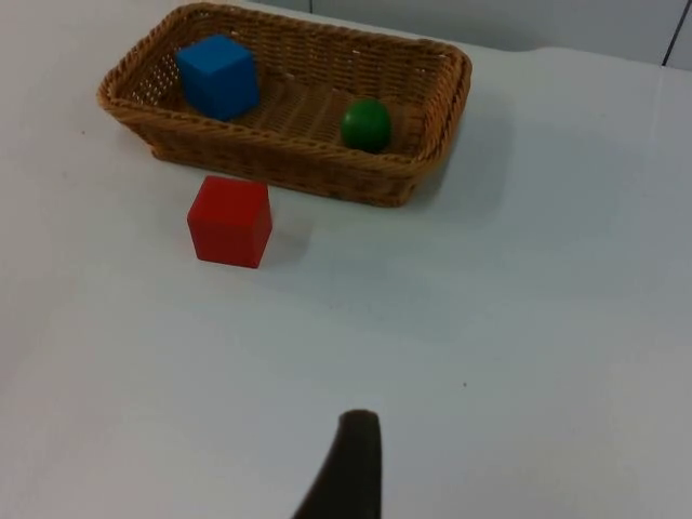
### If I'm looking through this camera, how far away is the surface at (144, 344)? Answer in a sentence.
I'd estimate 470 millimeters.

### I'd like the distance from the camera to the surface at (273, 373). Answer in a sentence.
It's about 456 millimeters away.

### Where along the depth axis is the surface at (394, 355), counting from the camera? Tell me briefly.
Depth: 468 millimeters.

### Work out how far the surface at (97, 342) is from the camera's viewpoint. Answer in a sentence.
The depth is 471 millimeters.

